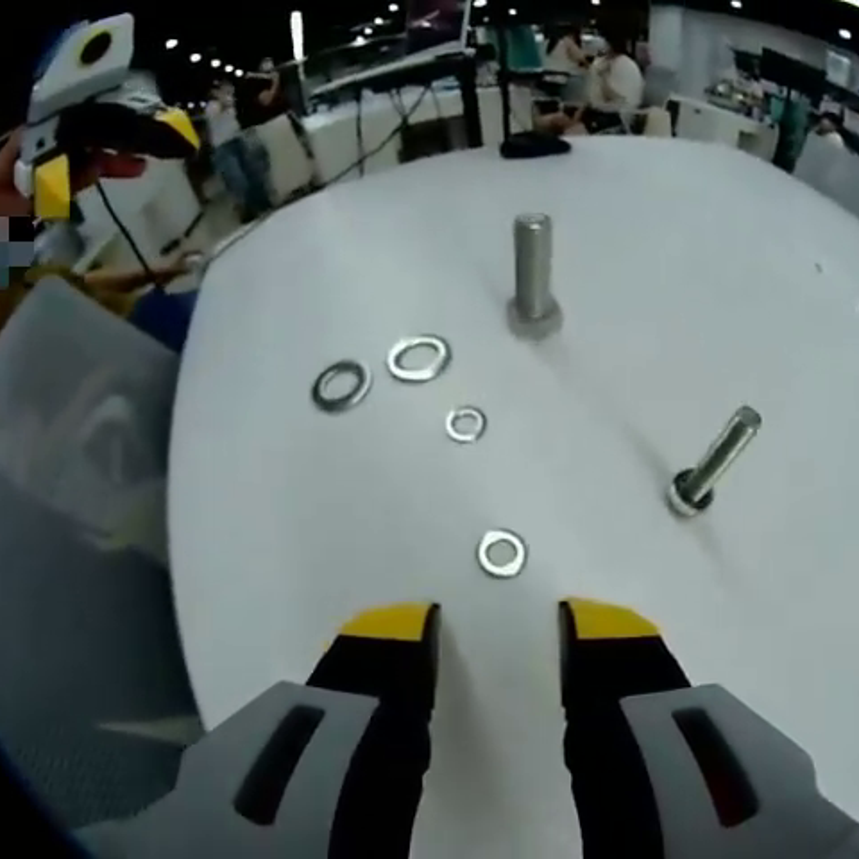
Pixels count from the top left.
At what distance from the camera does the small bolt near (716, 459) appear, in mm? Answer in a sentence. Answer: Looking through the camera, the small bolt near (716, 459) is about 110 mm away.
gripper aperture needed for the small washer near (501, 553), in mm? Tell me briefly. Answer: The width of the small washer near (501, 553) is 18 mm.
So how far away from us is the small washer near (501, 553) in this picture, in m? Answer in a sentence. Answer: The small washer near (501, 553) has a depth from the camera of 0.136 m.
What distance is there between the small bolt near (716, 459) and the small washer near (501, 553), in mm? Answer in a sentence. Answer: The direct distance between the small bolt near (716, 459) and the small washer near (501, 553) works out to 84 mm.
